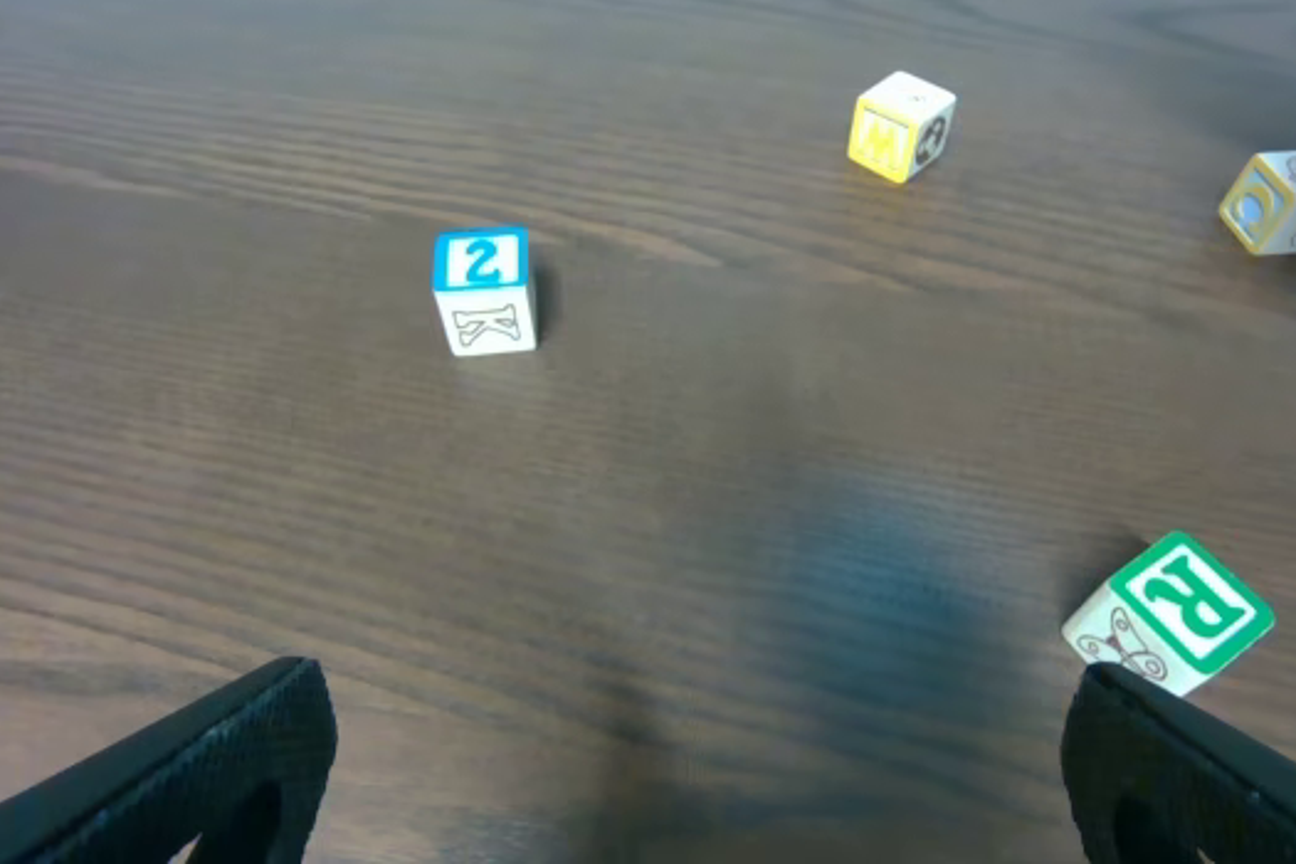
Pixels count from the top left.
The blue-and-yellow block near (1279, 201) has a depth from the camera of 30.3 centimeters.
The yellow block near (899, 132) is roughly 4.2 centimeters across.
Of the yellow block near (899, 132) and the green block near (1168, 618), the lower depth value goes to the green block.
